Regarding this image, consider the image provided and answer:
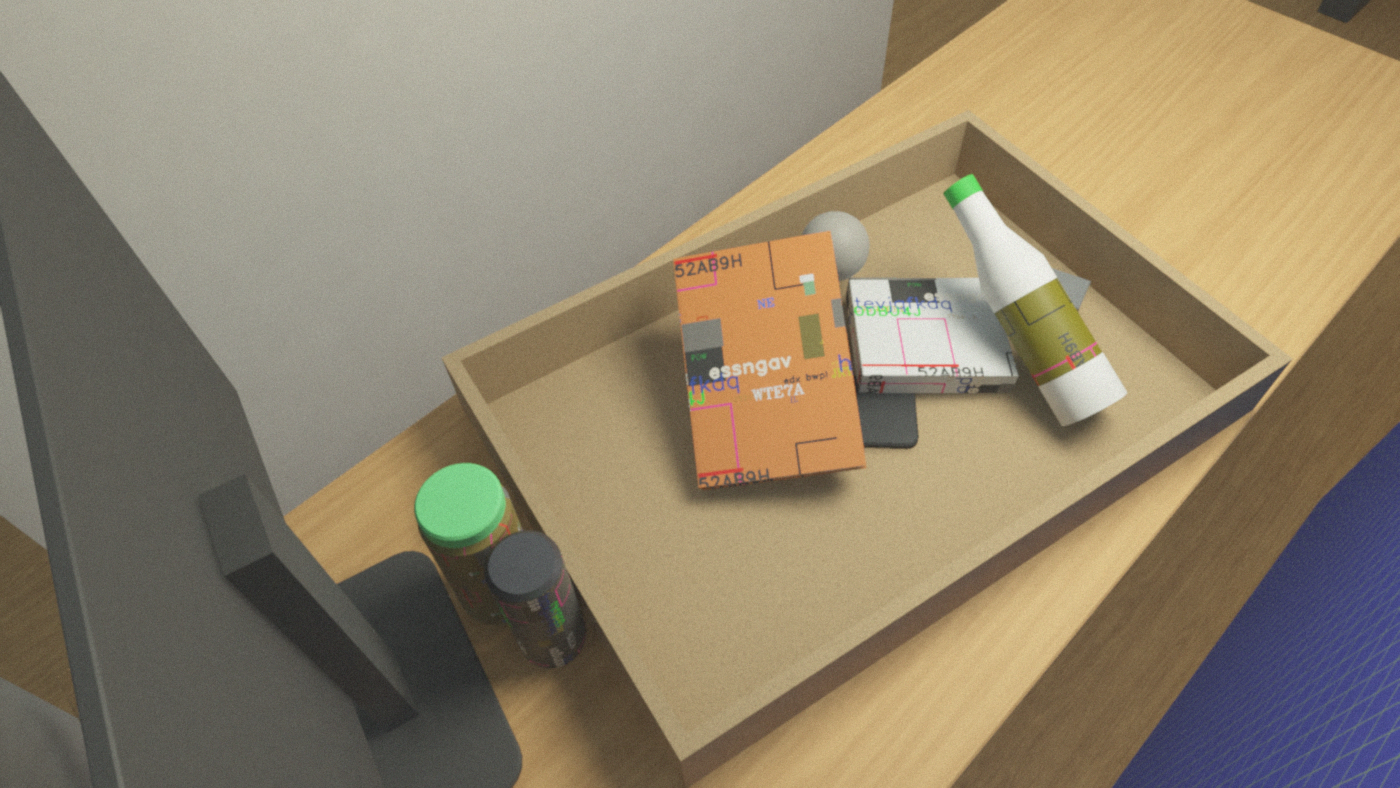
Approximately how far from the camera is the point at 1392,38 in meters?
2.376

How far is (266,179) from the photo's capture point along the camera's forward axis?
977 millimetres

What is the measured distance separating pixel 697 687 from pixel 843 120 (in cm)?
69.1

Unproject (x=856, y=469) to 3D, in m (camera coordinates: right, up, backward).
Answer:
(0.131, -0.063, -0.784)

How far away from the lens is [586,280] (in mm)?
1475

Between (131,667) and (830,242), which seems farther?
(830,242)

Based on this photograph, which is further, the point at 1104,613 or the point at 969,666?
the point at 1104,613

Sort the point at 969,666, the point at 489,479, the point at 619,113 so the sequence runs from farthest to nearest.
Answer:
the point at 619,113, the point at 969,666, the point at 489,479

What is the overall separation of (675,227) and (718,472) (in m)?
0.859

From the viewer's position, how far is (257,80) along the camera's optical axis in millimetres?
910

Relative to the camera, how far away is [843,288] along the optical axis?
3.079 ft

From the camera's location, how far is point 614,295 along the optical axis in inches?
33.86

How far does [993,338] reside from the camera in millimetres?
855

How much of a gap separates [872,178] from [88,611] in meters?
0.806

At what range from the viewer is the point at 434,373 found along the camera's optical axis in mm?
1344

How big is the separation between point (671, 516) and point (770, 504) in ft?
0.279

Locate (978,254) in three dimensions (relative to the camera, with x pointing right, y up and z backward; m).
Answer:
(0.245, 0.123, -0.822)
